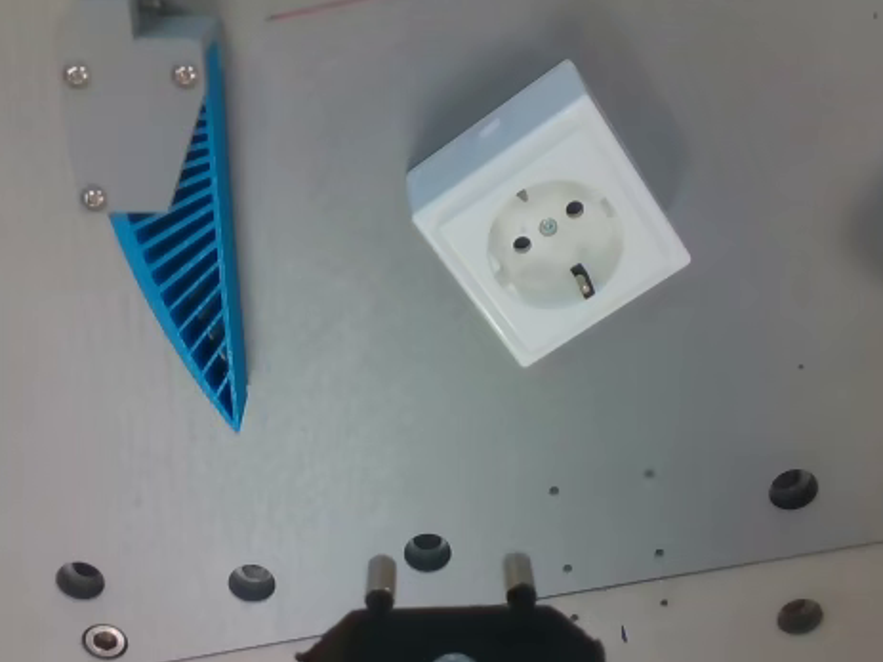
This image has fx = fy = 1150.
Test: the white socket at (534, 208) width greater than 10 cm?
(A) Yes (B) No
B
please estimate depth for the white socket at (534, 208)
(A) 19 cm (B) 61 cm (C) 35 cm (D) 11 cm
C
